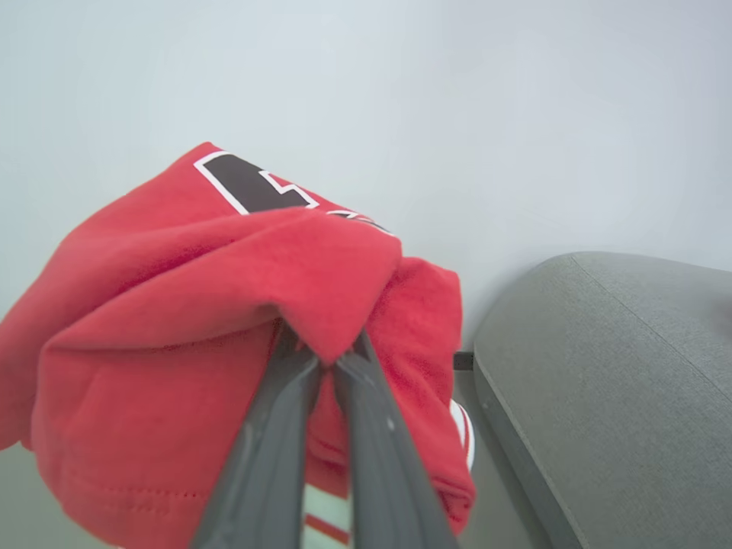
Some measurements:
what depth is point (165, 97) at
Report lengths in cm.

37.9 centimetres.

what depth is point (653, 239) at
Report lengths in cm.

66.8 centimetres.

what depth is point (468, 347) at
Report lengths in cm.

70.5 centimetres.

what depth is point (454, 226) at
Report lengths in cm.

56.4 centimetres.

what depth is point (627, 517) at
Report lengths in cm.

38.8 centimetres.

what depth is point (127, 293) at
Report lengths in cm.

8.9 centimetres.

